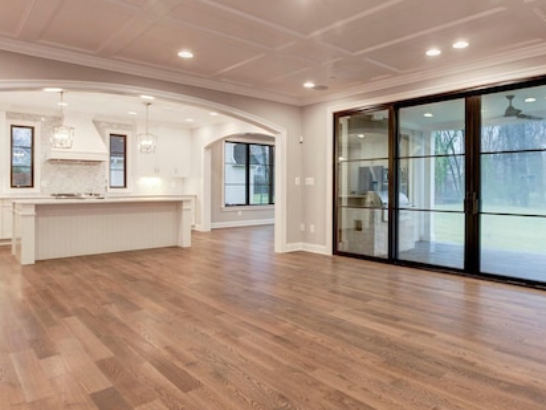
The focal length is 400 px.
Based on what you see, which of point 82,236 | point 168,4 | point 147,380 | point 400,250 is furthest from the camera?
point 82,236

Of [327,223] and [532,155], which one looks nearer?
[532,155]

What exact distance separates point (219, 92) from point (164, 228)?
316 centimetres

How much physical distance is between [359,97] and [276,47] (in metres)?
2.35

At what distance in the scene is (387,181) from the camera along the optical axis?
6.21 metres

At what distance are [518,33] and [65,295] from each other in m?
5.69

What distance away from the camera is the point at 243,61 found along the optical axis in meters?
5.20

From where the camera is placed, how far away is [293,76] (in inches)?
229

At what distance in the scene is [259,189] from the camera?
12.6m

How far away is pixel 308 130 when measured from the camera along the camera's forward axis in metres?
7.47

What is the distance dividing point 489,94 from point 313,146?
129 inches

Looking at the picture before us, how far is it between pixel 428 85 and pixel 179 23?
348 cm

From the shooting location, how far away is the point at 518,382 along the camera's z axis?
2.38m

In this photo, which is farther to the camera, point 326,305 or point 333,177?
point 333,177

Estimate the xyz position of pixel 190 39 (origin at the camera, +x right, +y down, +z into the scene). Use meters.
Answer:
(-0.89, -1.83, 4.45)

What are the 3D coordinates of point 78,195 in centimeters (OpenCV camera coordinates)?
(-424, -24, 953)

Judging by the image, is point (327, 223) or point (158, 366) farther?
point (327, 223)

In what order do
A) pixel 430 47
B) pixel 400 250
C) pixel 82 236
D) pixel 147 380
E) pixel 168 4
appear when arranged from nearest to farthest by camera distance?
pixel 147 380 → pixel 168 4 → pixel 430 47 → pixel 400 250 → pixel 82 236

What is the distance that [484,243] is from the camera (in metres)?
5.01

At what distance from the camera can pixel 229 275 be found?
18.5ft

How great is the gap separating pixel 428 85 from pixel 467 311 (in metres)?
3.28

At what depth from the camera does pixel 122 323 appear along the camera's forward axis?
3801 mm

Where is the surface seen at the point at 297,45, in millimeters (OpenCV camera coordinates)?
(296, -1844, 4502)
